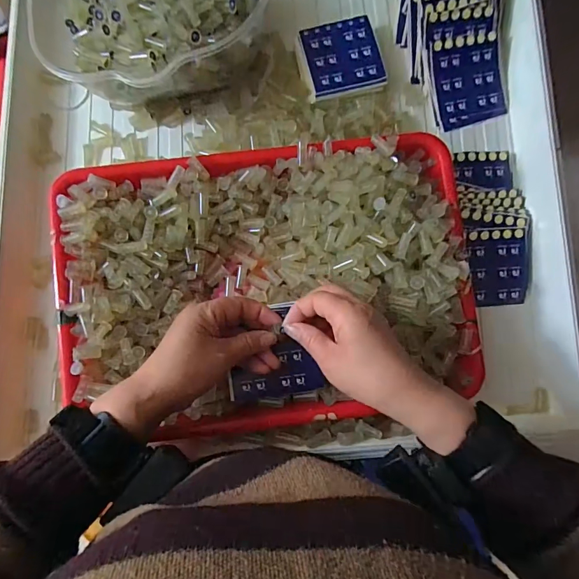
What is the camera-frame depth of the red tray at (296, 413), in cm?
37.9
